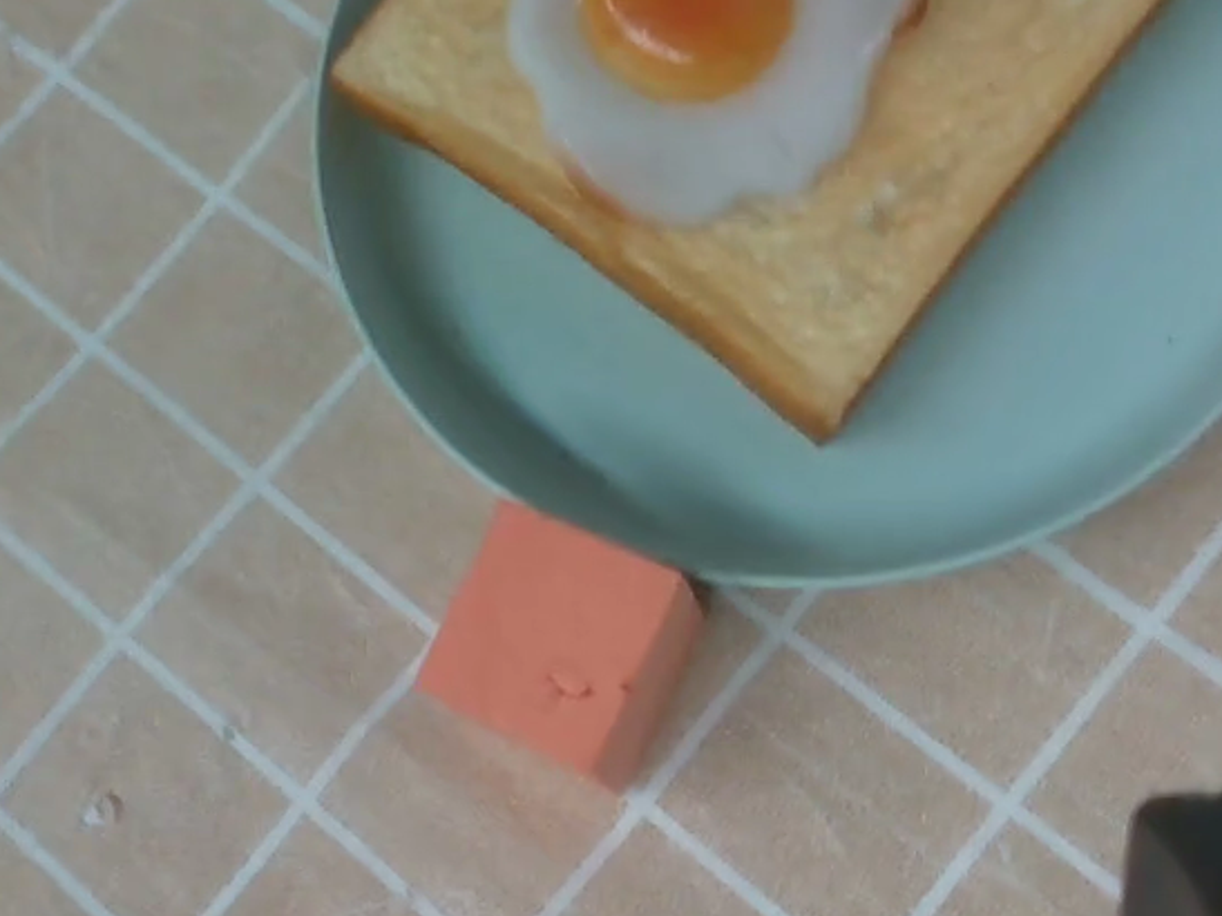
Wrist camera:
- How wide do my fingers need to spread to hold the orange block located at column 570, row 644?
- Approx. 40 mm
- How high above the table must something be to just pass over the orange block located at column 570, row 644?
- Approx. 35 mm
